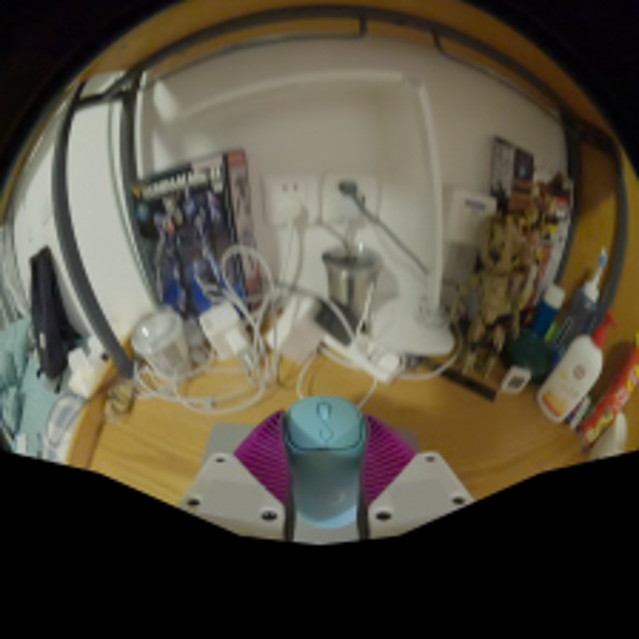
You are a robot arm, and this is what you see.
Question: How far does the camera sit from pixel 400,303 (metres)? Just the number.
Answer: 0.448

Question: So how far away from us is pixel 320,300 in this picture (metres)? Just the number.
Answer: 0.313

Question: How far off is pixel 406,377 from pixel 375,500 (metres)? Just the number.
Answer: 0.296

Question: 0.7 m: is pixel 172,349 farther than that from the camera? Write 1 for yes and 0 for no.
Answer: 0

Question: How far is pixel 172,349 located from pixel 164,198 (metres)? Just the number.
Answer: 0.230

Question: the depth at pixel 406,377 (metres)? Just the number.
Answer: 0.346

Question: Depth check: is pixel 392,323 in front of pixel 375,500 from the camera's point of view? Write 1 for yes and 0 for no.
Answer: 0

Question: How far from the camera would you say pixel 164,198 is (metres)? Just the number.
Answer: 0.287

